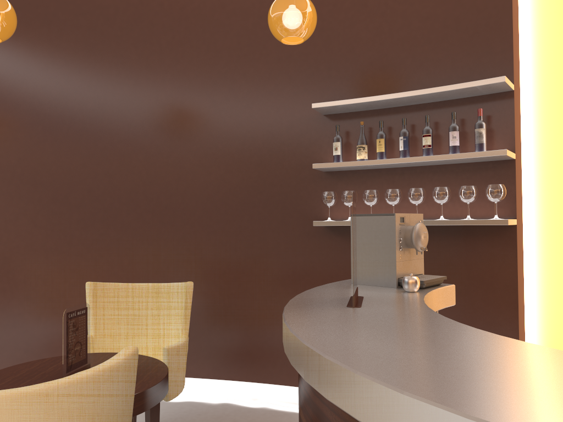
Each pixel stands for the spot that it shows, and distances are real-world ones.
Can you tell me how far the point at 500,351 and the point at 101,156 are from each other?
3.86 m

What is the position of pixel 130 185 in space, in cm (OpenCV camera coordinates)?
(-132, -22, 424)

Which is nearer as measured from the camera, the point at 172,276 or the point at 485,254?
the point at 485,254

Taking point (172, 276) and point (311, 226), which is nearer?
point (311, 226)

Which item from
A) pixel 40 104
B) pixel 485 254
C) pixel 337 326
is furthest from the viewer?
pixel 40 104

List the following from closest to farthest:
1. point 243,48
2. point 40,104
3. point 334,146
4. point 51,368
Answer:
point 51,368 → point 334,146 → point 243,48 → point 40,104

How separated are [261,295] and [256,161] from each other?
110 centimetres

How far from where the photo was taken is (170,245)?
13.7 ft

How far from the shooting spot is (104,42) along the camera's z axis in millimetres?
4295

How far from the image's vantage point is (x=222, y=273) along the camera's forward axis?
406cm

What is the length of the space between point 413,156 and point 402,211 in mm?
406

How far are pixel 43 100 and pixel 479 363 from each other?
435 cm

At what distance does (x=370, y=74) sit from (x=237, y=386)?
2.76m

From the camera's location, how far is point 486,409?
2.57 feet

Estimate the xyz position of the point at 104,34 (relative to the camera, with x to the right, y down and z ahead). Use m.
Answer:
(-1.56, -1.56, 4.30)

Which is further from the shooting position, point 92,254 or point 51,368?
point 92,254

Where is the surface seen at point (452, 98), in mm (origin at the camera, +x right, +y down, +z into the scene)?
(1171, -771, 3343)

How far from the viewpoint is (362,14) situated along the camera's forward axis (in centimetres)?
370

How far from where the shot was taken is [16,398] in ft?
4.02

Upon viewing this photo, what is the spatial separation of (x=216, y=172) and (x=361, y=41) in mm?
1549

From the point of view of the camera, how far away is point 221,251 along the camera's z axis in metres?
4.07

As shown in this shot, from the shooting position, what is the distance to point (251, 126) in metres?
4.02

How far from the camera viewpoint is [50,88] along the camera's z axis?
14.2 ft
